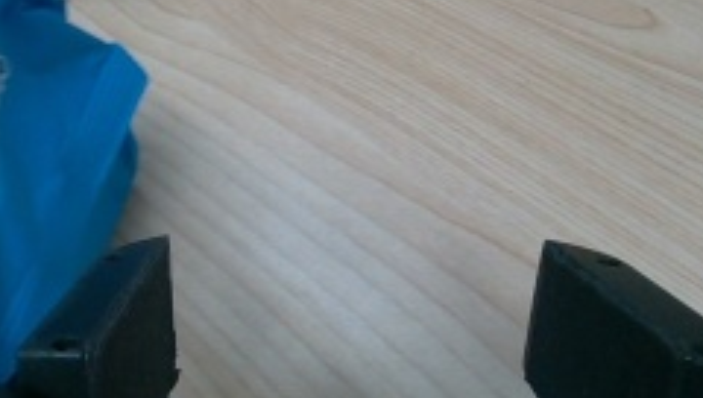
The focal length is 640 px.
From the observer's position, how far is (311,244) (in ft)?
0.518

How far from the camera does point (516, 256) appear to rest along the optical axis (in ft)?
0.520

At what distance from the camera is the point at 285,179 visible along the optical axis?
6.64 inches

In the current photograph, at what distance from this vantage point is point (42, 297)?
105 millimetres

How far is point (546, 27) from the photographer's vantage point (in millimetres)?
204

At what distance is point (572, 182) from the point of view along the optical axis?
0.563 ft

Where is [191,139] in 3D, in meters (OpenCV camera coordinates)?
(-0.045, -0.017, 0.175)

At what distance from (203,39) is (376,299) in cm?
10.1

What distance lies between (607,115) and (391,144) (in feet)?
0.199

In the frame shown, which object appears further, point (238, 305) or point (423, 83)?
point (423, 83)

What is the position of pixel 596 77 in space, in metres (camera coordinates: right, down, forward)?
(0.069, -0.034, 0.193)

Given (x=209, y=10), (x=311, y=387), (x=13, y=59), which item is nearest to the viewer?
(x=13, y=59)

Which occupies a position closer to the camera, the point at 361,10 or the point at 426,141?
the point at 426,141

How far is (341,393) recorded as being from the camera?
0.137m

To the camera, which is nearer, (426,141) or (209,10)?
(426,141)

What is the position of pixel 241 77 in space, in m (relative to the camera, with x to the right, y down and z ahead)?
(-0.033, -0.036, 0.189)

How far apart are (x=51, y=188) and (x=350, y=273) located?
0.233 ft

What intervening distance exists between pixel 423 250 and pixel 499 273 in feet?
0.062

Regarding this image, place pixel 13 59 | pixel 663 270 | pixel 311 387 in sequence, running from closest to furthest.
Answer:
pixel 13 59 → pixel 311 387 → pixel 663 270

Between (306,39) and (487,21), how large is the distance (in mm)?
56

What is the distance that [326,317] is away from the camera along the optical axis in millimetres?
147

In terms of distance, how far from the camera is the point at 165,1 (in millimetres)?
207

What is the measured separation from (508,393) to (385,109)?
0.277 ft
